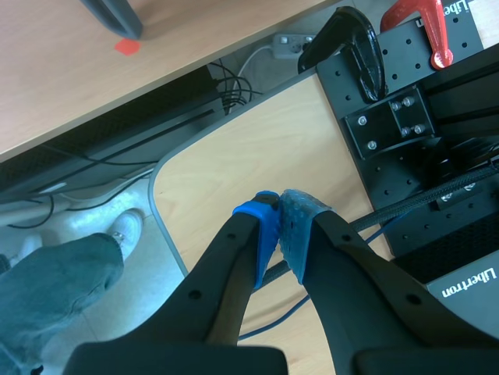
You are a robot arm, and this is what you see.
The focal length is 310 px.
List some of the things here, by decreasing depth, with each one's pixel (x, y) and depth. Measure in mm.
white shoe: [126, 230], 1044 mm
white power strip: [284, 46], 1029 mm
white shoe: [33, 241], 1012 mm
black metal mounting plate: [389, 176], 363 mm
red sticker: [127, 47], 353 mm
black metal mounting plate: [400, 119], 338 mm
black clamp: [348, 33], 337 mm
red clamp: [431, 12], 333 mm
gray Libertron box: [471, 291], 304 mm

